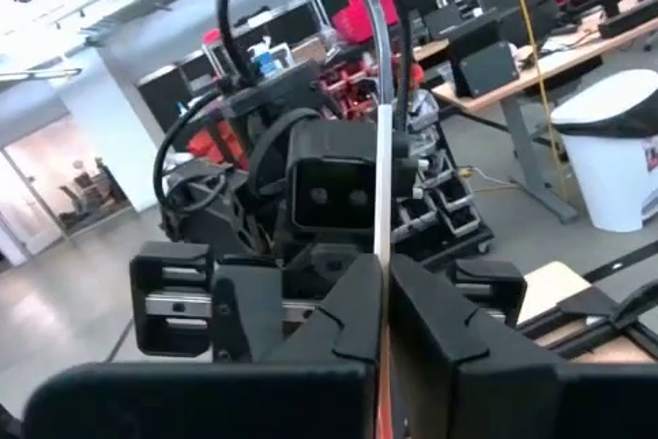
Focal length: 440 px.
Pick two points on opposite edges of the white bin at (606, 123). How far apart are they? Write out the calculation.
Physical size: about 64.3 cm
Opposite edges: (598, 82), (652, 216)
Size in pixels = sqrt((652 - 598)^2 + (216 - 82)^2) = 144 px
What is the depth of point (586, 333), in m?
0.556
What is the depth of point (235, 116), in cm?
25.6
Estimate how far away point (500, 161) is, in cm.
317.0
